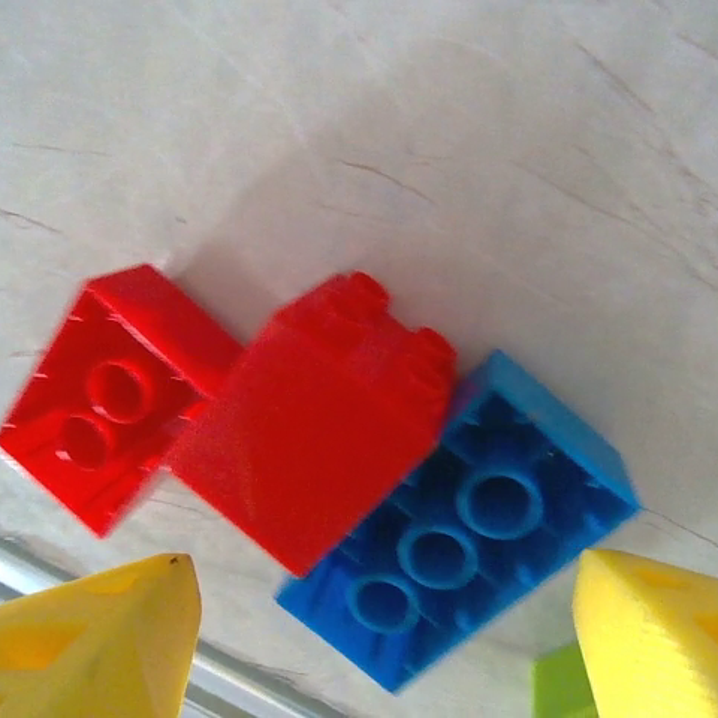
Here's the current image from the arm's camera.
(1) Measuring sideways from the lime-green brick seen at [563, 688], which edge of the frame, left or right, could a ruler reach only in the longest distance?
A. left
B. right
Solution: A
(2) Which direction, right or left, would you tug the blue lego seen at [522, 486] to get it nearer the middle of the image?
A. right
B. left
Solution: B
